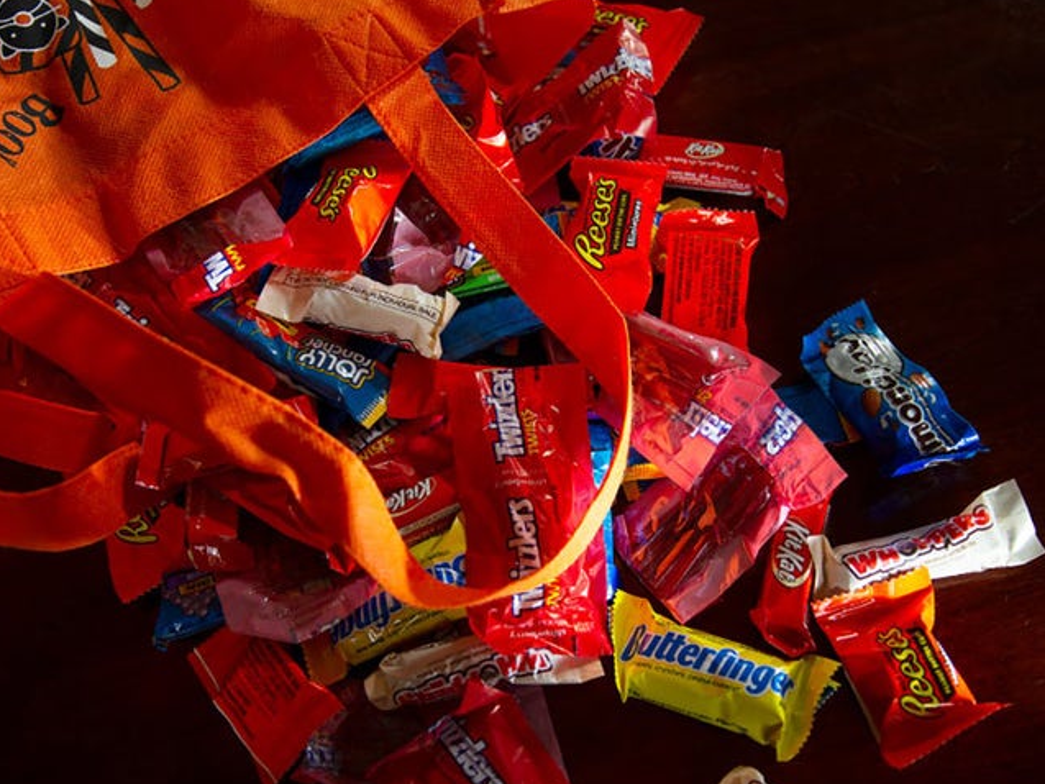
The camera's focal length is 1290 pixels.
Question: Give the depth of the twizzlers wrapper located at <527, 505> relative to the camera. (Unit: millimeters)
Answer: Seen from the camera, the twizzlers wrapper located at <527, 505> lies at a depth of 433 millimetres.

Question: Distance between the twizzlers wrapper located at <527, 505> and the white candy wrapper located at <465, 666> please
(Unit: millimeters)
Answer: The distance from the twizzlers wrapper located at <527, 505> to the white candy wrapper located at <465, 666> is 58 millimetres.

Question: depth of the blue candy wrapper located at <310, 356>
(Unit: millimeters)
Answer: From where the picture was taken, the blue candy wrapper located at <310, 356> is about 443 millimetres away.

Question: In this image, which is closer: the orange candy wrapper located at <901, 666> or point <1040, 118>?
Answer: Weighing the orange candy wrapper located at <901, 666> against point <1040, 118> for camera distance, the nearer is the orange candy wrapper located at <901, 666>.

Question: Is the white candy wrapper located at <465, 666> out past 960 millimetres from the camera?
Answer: no

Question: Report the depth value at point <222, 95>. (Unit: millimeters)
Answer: In camera coordinates, point <222, 95> has a depth of 412 millimetres.

